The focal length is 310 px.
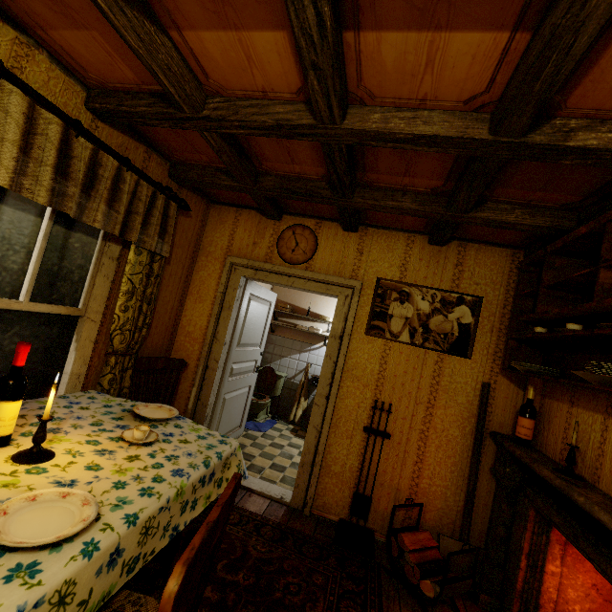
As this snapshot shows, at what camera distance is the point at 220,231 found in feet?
11.6

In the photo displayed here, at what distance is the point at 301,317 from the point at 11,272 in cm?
443

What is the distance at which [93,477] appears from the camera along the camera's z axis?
1331mm

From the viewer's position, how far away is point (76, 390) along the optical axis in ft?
7.84

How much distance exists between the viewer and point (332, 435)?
3.00m

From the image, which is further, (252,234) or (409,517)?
(252,234)

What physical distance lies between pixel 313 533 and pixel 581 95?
3369 mm

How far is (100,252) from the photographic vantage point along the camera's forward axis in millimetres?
2389

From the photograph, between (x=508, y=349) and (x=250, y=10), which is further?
(x=508, y=349)

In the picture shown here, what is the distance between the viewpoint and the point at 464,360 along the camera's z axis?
283cm

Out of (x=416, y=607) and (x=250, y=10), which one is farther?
(x=416, y=607)

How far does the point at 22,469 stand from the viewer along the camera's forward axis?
4.17 feet

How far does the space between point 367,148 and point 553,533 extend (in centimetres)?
286

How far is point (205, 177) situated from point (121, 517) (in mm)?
2550

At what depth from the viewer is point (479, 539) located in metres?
2.64

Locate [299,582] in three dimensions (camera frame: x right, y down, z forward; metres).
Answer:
(-0.04, 1.91, 2.11)

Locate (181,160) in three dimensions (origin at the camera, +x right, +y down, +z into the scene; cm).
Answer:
(-112, -131, 274)

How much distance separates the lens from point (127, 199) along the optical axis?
227cm

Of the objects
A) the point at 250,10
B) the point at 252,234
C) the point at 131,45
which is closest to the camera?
the point at 250,10

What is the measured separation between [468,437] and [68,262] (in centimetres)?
354

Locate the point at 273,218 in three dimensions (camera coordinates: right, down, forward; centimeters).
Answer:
(-35, -96, 336)

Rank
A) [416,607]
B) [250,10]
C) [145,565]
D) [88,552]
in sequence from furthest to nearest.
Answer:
1. [416,607]
2. [145,565]
3. [250,10]
4. [88,552]

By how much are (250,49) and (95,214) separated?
4.67 ft
